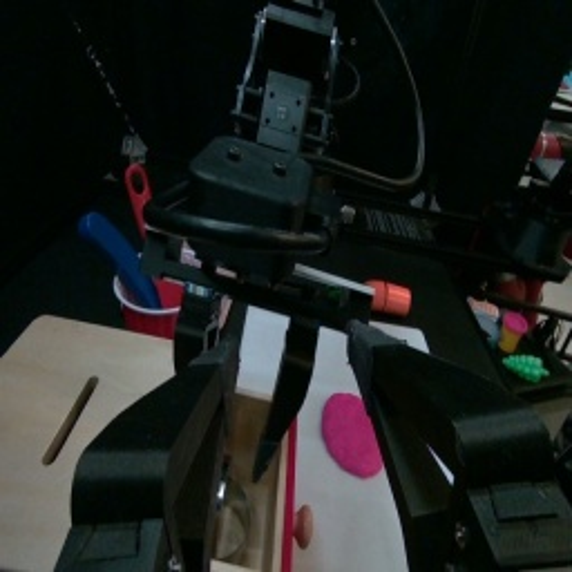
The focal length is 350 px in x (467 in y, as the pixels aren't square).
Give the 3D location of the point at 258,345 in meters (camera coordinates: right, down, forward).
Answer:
(-0.041, 0.055, 0.468)

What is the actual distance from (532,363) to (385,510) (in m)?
0.753

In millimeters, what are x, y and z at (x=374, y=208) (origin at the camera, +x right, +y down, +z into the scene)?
(231, -165, 941)

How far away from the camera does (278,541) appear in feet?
0.714

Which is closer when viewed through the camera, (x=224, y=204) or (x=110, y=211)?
(x=224, y=204)

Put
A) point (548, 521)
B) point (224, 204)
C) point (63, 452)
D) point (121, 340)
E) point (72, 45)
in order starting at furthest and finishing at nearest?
point (72, 45) > point (121, 340) > point (63, 452) > point (224, 204) > point (548, 521)

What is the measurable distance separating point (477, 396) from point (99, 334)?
0.289 m

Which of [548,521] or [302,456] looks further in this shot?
[302,456]

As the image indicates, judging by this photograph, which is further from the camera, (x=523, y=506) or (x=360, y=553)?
(x=360, y=553)

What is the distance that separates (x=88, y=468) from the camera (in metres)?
0.070

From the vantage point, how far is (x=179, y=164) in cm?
90.4

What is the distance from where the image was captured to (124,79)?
0.814 m

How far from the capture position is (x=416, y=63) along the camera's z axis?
887mm

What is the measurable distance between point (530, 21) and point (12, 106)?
110.0cm

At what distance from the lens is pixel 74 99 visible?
0.662m

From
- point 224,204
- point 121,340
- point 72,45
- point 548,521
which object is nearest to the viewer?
point 548,521

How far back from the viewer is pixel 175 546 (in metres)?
0.074

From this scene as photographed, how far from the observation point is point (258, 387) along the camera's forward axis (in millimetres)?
421

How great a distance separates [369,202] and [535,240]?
38.8 centimetres

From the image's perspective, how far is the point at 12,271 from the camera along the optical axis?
511 millimetres

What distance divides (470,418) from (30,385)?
0.927 feet

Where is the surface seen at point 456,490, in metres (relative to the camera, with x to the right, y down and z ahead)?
(0.037, 0.032, 0.075)

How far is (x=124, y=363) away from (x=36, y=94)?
0.499 m
